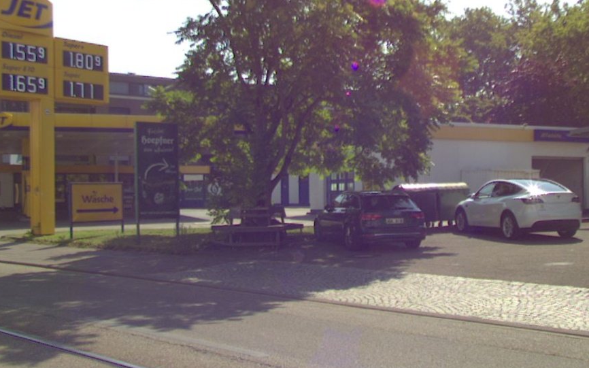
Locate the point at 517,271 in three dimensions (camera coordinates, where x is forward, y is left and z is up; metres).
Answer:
(11.74, -3.91, -1.49)

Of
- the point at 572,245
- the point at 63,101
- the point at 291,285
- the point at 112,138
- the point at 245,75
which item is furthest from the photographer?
the point at 112,138

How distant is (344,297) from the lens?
10178 mm

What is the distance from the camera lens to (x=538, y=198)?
17.4 metres

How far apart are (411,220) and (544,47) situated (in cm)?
3781

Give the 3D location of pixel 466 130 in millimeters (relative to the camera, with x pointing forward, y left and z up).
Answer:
(33148, -8514, 2551)

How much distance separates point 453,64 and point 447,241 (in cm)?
498

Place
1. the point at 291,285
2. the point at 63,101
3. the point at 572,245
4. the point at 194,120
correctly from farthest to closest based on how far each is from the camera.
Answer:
1. the point at 63,101
2. the point at 194,120
3. the point at 572,245
4. the point at 291,285

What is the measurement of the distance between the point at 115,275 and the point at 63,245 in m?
7.64

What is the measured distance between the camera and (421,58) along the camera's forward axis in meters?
16.2

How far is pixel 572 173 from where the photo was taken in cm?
3779

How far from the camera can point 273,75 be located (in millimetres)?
18228

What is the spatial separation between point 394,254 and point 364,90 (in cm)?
376

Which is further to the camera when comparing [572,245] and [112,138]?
[112,138]

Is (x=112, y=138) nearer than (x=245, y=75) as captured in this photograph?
No

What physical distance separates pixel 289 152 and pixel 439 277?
7.79m

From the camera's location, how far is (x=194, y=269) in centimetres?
1396

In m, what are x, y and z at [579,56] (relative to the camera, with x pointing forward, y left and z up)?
(49.79, -21.10, 9.19)

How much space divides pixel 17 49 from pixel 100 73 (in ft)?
9.72

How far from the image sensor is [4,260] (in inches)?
690

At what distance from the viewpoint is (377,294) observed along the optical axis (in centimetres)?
1030

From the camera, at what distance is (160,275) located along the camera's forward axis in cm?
1335

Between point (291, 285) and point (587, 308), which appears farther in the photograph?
point (291, 285)
